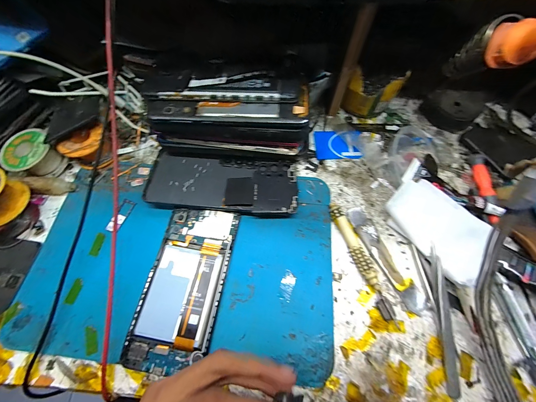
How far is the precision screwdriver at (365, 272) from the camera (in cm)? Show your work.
Edges: (333, 204), (398, 328)
True size parallel to the image plane ~ 14.0 cm
Apparent size = sqrt((398 - 333)**2 + (328 - 204)**2) = 140 px
Focal length ~ 230 px
Distance from the camera = focal length * true size / apparent size = 230 * 14.0 / 140 = 23.0 cm
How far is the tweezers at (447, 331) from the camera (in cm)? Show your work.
Edges: (433, 245), (455, 399)
True size parallel to the image plane ~ 14.1 cm
Apparent size = sqrt((455 - 433)**2 + (399 - 245)**2) = 156 px
Distance from the camera = focal length * true size / apparent size = 230 * 14.1 / 156 = 20.8 cm
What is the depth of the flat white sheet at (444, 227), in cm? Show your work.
Edges: (391, 197), (482, 261)
True size parallel to the image plane ~ 10.7 cm
Apparent size = sqrt((482 - 391)**2 + (261 - 197)**2) = 111 px
Distance from the camera = focal length * true size / apparent size = 230 * 10.7 / 111 = 22.2 cm
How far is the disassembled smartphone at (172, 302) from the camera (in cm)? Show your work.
Edges: (204, 209), (158, 376)
True size parallel to the image plane ~ 16.6 cm
Apparent size = sqrt((204 - 158)**2 + (376 - 209)**2) = 173 px
Distance from the camera = focal length * true size / apparent size = 230 * 16.6 / 173 = 22.1 cm
